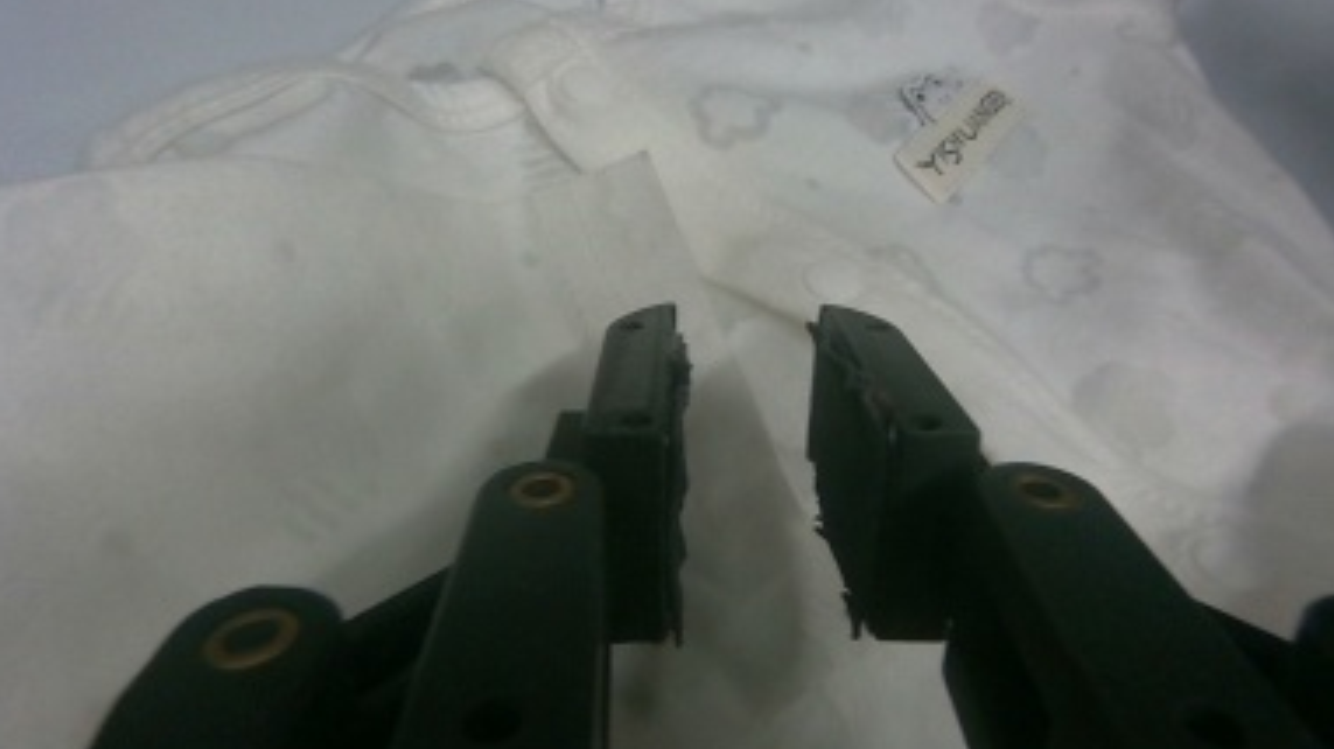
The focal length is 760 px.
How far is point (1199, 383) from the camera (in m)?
0.13
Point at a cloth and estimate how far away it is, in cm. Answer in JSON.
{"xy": [271, 320], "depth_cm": 9.2}
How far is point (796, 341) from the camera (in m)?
0.11
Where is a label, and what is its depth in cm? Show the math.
Position in the image: (947, 152)
Endpoints: (943, 116), (985, 159)
Span in pixels = √((985 - 943)² + (159 - 116)²) = 60 px
True span ≈ 1.3 cm
Depth = focal length · true span / span in pixels = 760 · 1.3 / 60 = 16.5 cm
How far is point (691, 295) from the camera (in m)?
0.11
